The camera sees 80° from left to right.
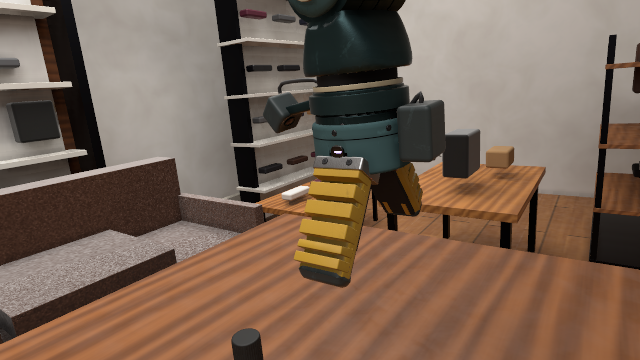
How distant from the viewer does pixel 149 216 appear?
1919mm

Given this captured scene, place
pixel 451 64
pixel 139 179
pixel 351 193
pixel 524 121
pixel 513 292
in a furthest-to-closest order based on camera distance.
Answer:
pixel 451 64, pixel 524 121, pixel 139 179, pixel 513 292, pixel 351 193

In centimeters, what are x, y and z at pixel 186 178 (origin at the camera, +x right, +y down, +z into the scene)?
(-127.5, -1.4, 367.7)

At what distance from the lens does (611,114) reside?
10.314 feet

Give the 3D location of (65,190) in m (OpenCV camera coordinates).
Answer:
(-1.062, 0.044, 1.606)

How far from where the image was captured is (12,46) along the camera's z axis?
82.99 inches

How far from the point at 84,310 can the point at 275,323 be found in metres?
0.338

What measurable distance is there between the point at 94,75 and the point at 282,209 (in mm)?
1843

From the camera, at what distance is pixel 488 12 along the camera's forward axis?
3.486 m

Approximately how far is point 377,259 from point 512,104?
11.053 ft

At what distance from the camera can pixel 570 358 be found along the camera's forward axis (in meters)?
0.448

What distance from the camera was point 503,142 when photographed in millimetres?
3666

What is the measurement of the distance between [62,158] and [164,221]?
2.607ft

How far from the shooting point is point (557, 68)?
10.771 ft

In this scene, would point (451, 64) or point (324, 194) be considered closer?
point (324, 194)

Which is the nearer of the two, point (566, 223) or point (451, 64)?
point (566, 223)

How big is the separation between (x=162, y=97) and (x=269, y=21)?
1158mm

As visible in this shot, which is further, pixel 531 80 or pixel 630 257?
pixel 531 80

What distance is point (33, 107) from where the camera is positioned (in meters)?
2.122

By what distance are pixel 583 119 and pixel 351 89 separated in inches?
148.46

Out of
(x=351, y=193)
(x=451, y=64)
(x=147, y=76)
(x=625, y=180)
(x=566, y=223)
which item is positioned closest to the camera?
(x=351, y=193)

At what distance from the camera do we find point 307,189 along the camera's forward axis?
2686mm

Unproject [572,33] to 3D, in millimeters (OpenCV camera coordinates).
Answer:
(2078, -1206, 3168)
